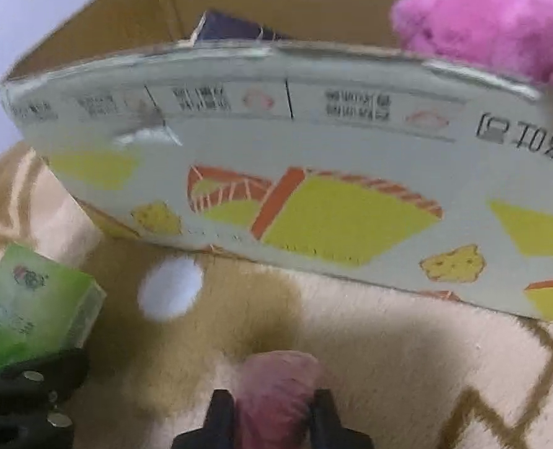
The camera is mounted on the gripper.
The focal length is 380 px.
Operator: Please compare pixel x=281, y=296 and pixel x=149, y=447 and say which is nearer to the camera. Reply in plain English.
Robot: It looks like pixel x=149, y=447 is nearer.
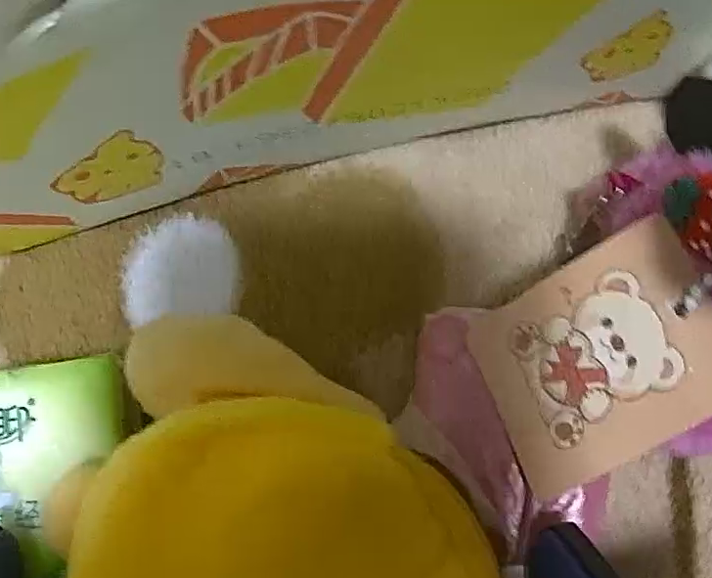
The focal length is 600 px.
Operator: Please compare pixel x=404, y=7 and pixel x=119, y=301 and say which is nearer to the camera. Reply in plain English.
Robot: It looks like pixel x=404, y=7 is nearer.
